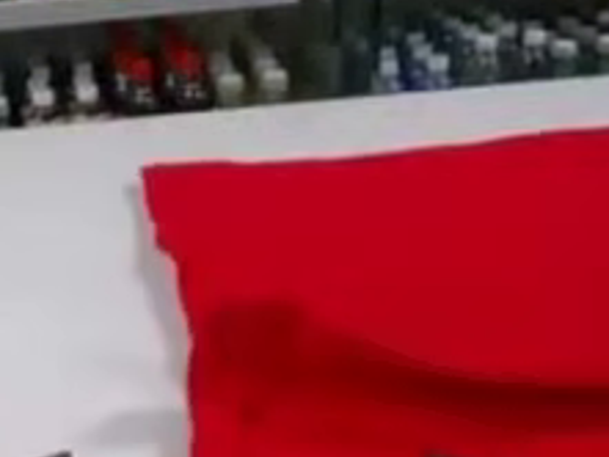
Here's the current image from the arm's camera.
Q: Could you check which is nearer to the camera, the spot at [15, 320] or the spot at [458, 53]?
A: spot at [15, 320]
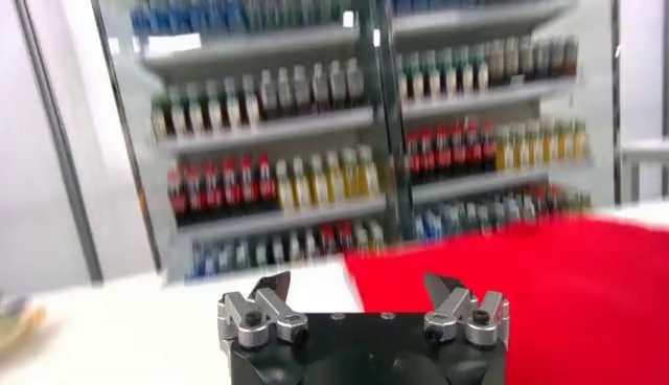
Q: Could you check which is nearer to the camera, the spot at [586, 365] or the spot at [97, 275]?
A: spot at [586, 365]
